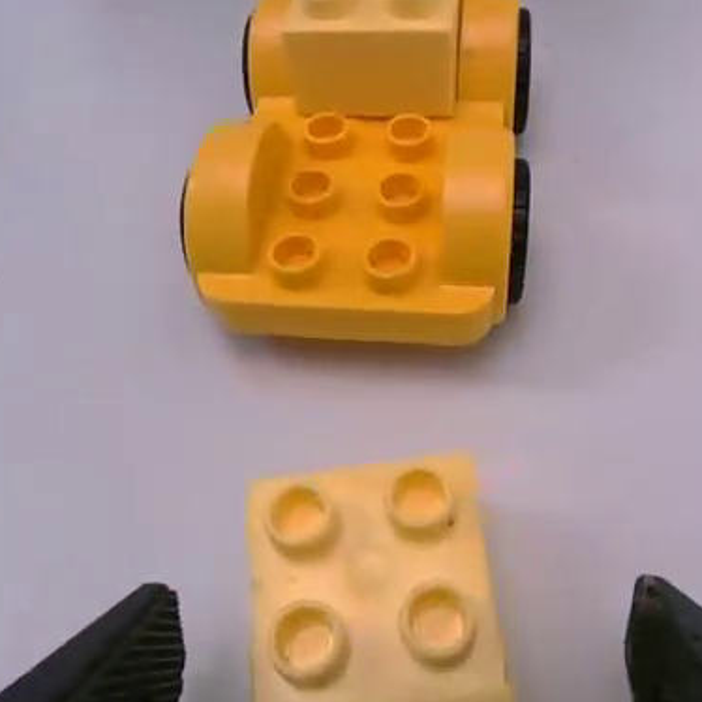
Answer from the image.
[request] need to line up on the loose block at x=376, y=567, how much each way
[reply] 0.3 cm to the left, 0.5 cm up
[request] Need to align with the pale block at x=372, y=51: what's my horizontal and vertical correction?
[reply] 0.6 cm to the left, 6.3 cm up
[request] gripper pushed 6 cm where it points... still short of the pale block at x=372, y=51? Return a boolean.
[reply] true
